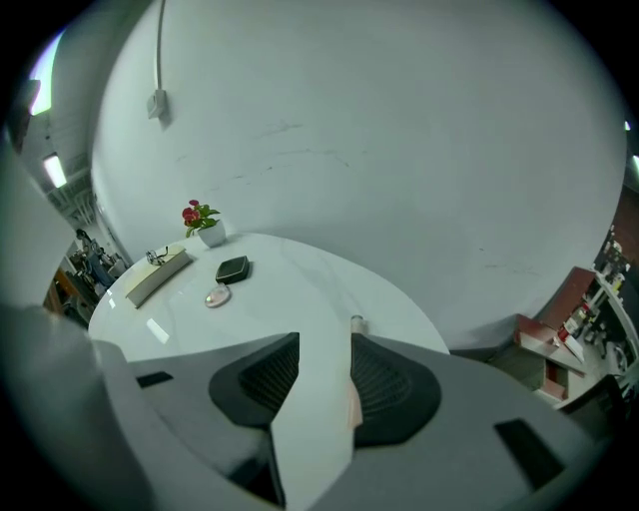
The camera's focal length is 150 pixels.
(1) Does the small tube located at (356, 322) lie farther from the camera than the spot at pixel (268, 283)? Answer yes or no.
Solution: no
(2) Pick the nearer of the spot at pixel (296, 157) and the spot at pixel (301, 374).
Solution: spot at pixel (301, 374)
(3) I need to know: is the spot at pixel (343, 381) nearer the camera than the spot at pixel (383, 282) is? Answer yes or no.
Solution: yes
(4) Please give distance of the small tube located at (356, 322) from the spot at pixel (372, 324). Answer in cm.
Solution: 2.2
